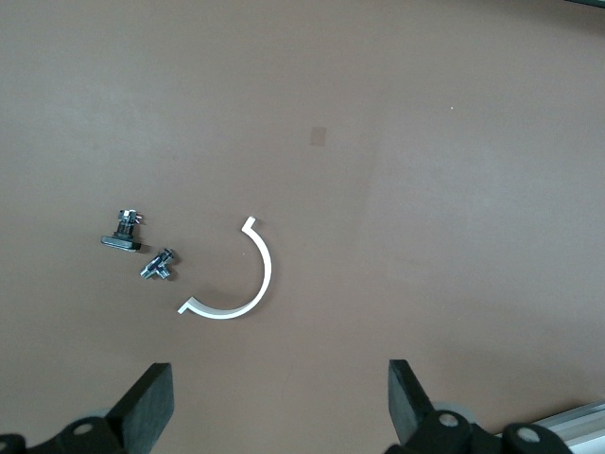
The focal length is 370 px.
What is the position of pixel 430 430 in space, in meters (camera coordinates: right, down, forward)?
(0.035, 0.055, 0.100)

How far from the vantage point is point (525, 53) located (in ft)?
1.83

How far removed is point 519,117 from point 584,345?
1.245ft

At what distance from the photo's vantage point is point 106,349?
617 mm

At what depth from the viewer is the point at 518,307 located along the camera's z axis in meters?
0.58

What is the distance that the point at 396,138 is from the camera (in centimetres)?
57.5

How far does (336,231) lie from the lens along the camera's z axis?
1.933 ft

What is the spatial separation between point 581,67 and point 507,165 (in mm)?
181

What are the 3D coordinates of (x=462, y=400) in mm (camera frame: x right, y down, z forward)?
(259, 279, 599)

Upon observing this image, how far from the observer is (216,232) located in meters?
0.60

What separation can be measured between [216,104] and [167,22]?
5.93 inches

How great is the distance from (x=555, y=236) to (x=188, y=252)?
589mm

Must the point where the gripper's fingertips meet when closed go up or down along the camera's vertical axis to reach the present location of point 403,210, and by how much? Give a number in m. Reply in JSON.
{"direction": "up", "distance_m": 0.095}

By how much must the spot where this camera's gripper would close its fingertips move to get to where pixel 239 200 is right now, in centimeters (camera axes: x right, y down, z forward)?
(-9.6, -11.1, 42.8)

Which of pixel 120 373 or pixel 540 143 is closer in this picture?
pixel 540 143

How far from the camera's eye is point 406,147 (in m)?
0.57

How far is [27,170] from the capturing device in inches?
23.64

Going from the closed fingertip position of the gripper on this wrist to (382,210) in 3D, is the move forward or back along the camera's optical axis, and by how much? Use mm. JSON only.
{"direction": "forward", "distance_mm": 419}

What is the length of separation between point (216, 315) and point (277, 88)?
0.38 metres

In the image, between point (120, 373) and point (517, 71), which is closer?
point (517, 71)

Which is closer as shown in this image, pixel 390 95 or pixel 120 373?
pixel 390 95

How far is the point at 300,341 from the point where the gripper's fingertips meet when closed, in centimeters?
45.6

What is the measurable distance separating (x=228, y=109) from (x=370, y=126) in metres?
0.23

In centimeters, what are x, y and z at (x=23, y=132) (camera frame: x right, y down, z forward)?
(-46.4, -16.1, 59.6)

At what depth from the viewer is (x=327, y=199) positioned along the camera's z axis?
1.922ft
